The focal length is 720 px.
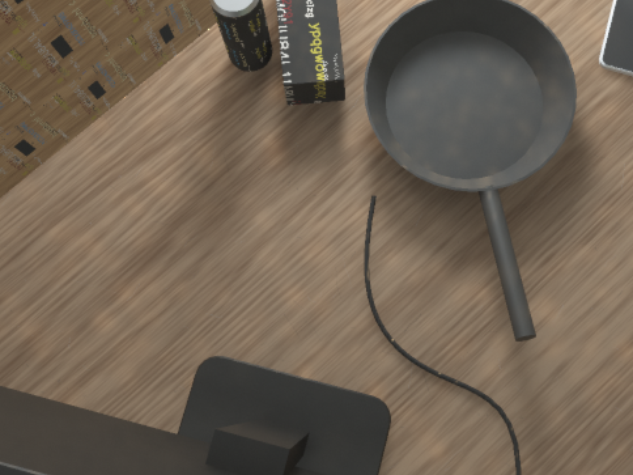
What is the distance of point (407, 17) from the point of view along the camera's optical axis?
83.9 centimetres

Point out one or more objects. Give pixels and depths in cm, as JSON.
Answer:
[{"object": "box", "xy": [309, 24], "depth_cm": 82.4}, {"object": "monitor", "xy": [236, 471], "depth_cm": 50.6}, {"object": "can", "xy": [241, 20], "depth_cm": 75.6}]

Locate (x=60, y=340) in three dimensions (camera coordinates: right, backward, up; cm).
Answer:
(-28.5, -81.4, -11.5)

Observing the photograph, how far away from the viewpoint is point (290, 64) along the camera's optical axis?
2.669 ft

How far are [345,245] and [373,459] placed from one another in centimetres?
23.8

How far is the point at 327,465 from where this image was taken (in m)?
0.762

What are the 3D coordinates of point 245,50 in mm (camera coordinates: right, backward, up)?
(-79, -819, 209)

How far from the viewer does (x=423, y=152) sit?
0.840 m

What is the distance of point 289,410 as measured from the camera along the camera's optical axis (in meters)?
0.776

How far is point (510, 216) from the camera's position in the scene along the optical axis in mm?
823

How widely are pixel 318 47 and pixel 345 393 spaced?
385 mm

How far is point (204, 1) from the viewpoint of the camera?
1474 millimetres

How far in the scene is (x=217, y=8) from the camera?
0.749 meters

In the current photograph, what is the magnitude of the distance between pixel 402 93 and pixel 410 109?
22 mm
